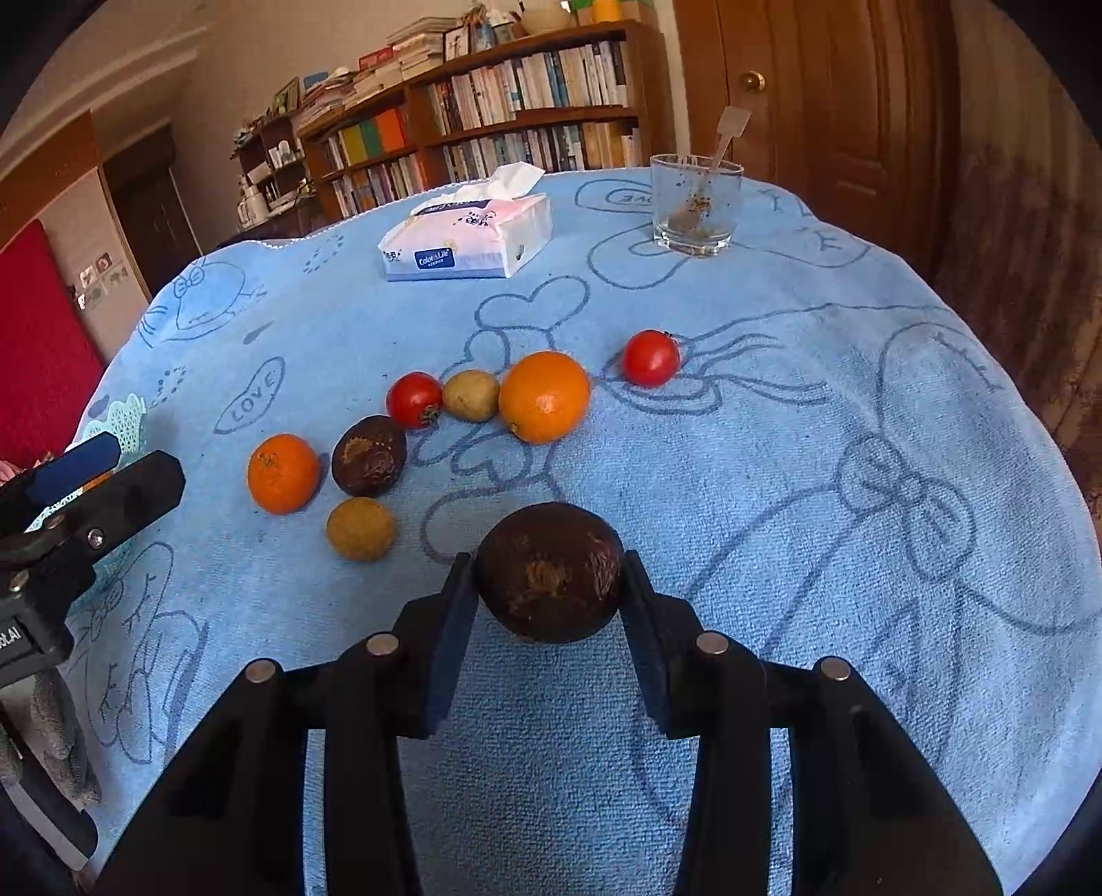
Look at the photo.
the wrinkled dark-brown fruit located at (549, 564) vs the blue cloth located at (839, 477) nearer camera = The wrinkled dark-brown fruit
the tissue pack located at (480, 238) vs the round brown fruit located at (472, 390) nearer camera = The round brown fruit
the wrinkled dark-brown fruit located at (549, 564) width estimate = 4 cm
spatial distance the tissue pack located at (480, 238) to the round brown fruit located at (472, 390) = 16 cm
